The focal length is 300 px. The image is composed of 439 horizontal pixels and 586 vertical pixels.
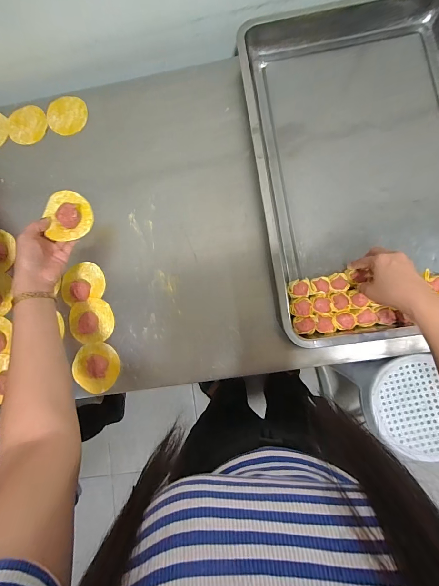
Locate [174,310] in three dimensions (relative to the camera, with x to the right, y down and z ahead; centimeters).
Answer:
(-7.9, 3.0, 52.7)

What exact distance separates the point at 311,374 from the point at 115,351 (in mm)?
966

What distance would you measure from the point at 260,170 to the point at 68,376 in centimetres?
42.0

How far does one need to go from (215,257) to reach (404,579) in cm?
43.6

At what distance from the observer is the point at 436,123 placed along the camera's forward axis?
540 millimetres

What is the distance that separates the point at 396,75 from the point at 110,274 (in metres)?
0.674

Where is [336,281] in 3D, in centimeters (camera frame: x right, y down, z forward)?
(18.7, -1.9, 48.4)

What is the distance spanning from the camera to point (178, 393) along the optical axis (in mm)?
1265

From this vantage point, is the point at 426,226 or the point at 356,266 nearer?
the point at 356,266

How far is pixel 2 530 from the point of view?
0.223 m

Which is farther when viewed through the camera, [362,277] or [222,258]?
[222,258]

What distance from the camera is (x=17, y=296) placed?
0.382 m

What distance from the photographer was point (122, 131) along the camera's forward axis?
0.572 meters

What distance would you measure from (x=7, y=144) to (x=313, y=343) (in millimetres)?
695

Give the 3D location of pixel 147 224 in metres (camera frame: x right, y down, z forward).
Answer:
(-0.134, -0.128, 0.545)

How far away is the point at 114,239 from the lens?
0.553 meters

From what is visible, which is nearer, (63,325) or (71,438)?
(71,438)

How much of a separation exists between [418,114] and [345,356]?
46.3 cm

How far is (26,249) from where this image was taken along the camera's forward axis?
41.2cm

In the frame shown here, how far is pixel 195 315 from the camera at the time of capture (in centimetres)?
52.5

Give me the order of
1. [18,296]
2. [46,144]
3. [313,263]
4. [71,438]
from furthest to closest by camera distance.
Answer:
[46,144] > [313,263] > [18,296] > [71,438]

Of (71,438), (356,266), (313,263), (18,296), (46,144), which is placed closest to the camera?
(71,438)

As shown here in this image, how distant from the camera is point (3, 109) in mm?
582
